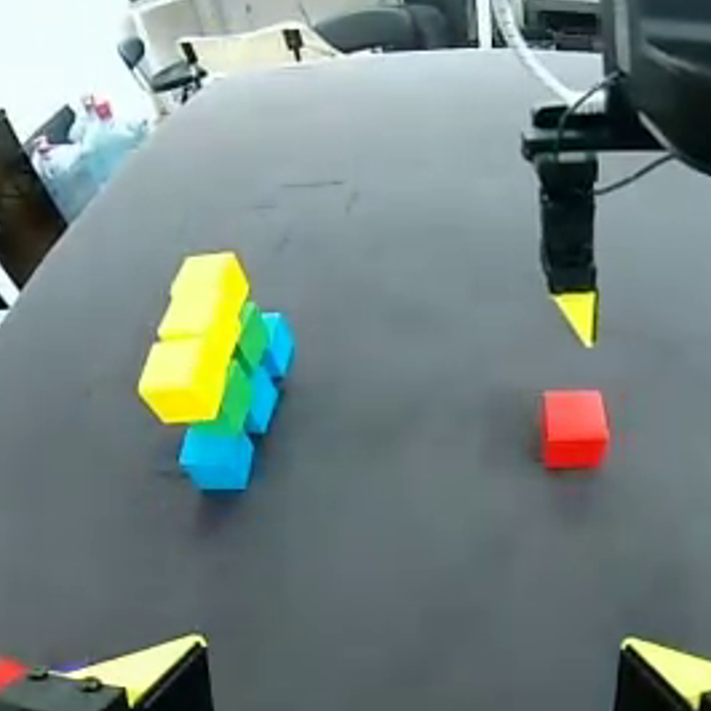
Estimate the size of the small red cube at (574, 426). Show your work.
Real size ≈ 3.9 cm
Edges: (574, 391), (574, 466)
Apparent size = 466 − 391 = 75 px
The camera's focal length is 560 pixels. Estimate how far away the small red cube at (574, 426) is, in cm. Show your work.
Distance = focal length × real size ÷ apparent size = 560 × 3.9 ÷ 75 = 29.1 cm
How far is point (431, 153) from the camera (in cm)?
48.4
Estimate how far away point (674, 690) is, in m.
0.076
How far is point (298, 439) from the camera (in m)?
0.325
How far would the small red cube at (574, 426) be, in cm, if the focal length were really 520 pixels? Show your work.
Distance = focal length × real size ÷ apparent size = 520 × 3.9 ÷ 75 = 27.0 cm
